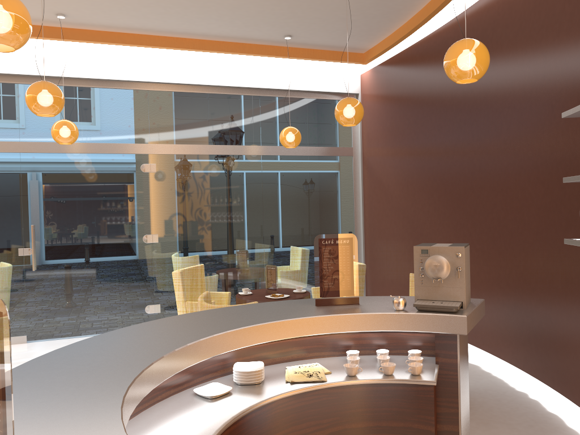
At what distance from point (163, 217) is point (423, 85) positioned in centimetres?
397

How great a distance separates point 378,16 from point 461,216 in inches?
104

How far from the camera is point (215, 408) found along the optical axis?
2.16 meters

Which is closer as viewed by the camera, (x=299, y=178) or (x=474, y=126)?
(x=474, y=126)

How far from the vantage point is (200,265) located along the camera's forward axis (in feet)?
20.3

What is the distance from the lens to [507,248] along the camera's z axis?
488 cm

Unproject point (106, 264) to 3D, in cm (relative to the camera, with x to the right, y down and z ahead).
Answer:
(-253, 64, 692)

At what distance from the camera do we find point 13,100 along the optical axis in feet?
21.4

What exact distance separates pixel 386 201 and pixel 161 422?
5869 millimetres

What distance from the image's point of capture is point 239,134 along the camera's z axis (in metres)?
7.53

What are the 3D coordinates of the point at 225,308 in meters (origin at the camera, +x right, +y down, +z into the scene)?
(-0.37, 0.53, 2.90)

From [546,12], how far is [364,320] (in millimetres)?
3187

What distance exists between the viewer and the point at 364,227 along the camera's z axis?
26.7 feet

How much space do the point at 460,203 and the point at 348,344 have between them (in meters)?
3.40

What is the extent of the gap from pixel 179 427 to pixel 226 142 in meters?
5.85

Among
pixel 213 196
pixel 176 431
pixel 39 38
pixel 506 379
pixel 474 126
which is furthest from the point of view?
pixel 213 196

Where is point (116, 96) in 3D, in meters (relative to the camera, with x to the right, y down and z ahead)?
(-2.40, -1.68, 6.96)

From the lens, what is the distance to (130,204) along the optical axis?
702 cm

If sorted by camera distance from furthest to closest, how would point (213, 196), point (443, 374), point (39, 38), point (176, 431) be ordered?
point (213, 196)
point (39, 38)
point (443, 374)
point (176, 431)

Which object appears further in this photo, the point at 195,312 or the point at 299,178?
the point at 299,178

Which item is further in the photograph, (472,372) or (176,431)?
(472,372)

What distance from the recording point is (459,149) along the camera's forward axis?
572 cm

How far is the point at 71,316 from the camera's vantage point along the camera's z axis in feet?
22.3
